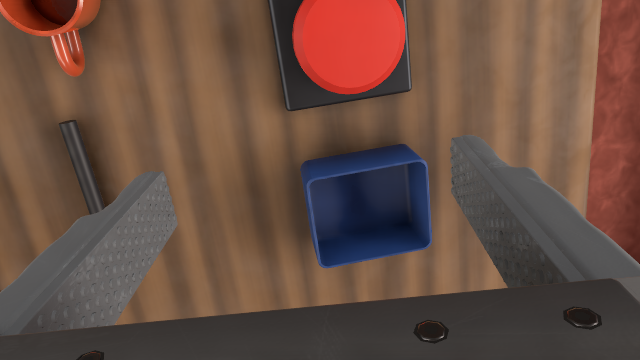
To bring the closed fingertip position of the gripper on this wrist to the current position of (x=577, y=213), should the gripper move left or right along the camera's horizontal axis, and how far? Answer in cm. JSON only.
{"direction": "right", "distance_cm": 6.6}

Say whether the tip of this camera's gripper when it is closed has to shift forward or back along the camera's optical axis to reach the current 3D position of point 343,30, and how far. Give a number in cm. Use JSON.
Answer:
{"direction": "forward", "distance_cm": 21.8}

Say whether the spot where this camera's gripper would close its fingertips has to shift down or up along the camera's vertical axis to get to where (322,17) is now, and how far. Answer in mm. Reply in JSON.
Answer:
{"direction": "up", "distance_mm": 138}

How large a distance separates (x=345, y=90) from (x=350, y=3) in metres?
0.074

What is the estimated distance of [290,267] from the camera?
1.780ft

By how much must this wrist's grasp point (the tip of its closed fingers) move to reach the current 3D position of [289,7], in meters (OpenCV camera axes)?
(-0.024, -0.159, 0.247)

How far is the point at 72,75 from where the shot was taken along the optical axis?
15.82 inches

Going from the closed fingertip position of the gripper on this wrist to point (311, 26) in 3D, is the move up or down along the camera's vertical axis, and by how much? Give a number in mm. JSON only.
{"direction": "up", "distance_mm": 131}

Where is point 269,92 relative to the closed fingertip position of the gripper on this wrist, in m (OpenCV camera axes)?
(-0.046, -0.088, 0.286)

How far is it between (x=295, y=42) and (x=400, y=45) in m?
0.093

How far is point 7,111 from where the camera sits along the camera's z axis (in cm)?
44.4

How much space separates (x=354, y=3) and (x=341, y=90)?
74 mm

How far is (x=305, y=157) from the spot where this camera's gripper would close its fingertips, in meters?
0.316

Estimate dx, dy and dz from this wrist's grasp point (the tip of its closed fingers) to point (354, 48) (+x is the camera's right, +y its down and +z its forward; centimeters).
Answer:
(3.4, -11.5, 22.5)

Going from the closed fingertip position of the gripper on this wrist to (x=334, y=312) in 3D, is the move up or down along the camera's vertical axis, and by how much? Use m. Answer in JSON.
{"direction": "down", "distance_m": 0.020}

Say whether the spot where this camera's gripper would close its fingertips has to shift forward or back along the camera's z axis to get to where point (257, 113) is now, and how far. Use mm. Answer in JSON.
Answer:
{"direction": "forward", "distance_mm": 291}

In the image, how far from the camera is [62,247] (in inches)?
5.14

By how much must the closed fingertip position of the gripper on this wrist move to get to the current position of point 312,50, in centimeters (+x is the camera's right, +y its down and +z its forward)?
(-0.2, -11.3, 22.2)

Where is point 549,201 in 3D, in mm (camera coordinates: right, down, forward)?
(58, 5, 120)

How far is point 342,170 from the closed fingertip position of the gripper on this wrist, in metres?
0.269
